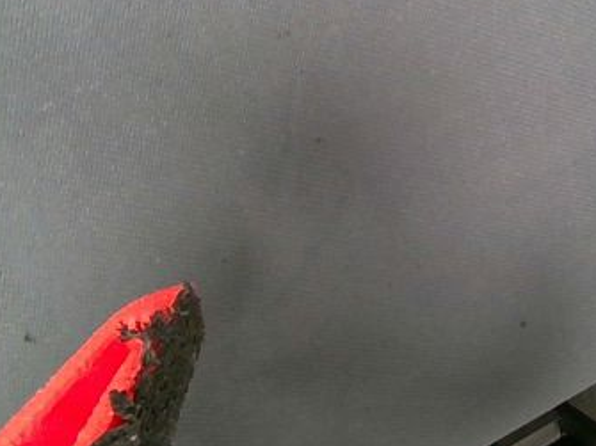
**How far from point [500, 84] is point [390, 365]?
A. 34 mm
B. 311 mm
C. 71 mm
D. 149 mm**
C. 71 mm

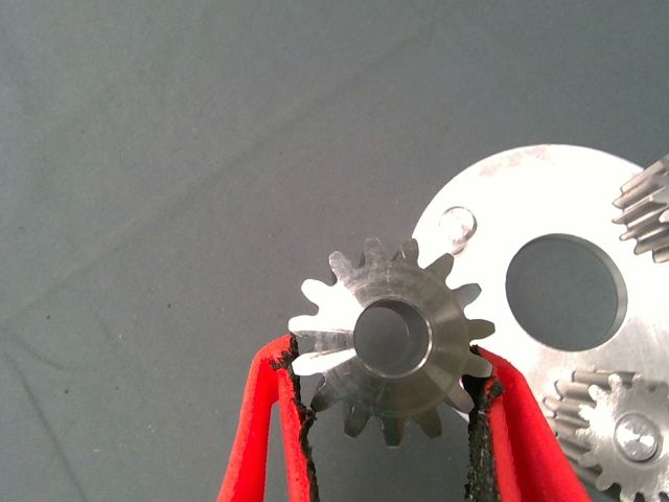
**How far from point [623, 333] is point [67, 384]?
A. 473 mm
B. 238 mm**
B. 238 mm

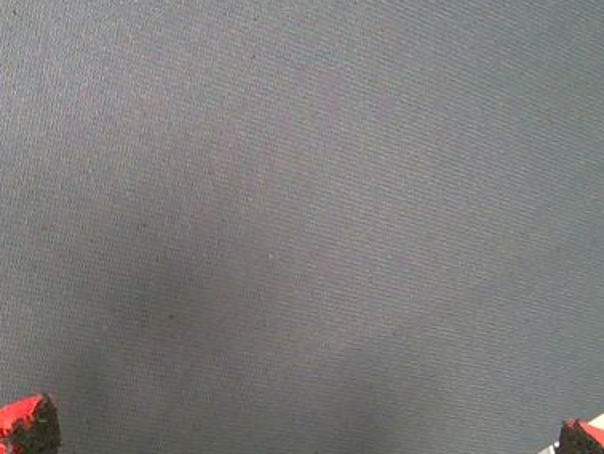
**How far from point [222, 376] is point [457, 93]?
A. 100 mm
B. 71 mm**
A. 100 mm

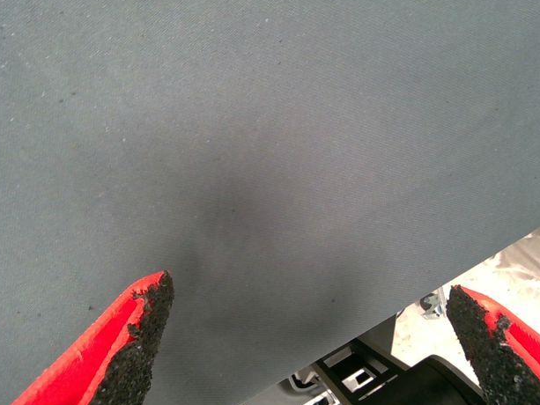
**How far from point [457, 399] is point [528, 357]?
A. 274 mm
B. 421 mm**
B. 421 mm

